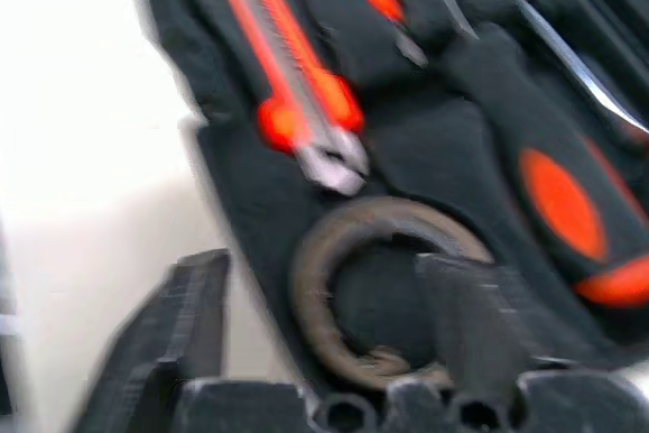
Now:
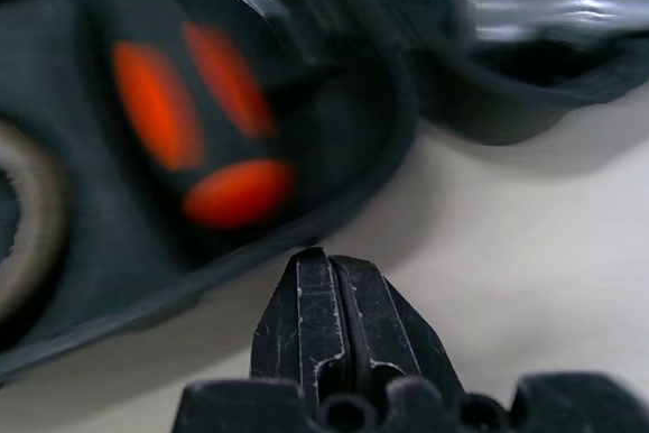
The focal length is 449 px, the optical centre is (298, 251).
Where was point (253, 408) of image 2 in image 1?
on the gripper
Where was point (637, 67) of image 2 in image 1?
out of view
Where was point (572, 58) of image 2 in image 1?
out of view
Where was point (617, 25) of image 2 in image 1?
out of view
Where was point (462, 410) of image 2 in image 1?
on the gripper
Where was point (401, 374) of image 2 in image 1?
on the gripper
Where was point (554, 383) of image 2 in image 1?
on the gripper
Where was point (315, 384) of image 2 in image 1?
on the gripper
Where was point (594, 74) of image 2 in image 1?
out of view
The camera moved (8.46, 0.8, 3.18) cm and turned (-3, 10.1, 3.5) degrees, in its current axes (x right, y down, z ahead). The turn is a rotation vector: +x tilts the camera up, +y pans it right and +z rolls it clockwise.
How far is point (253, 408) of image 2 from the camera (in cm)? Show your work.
Match in image 1: it moves with the camera, so can't triangulate
Estimated depth: about 5.6 cm
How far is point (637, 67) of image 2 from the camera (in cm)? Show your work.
Match in image 1: out of view, so can't triangulate
Estimated depth: about 10.4 cm
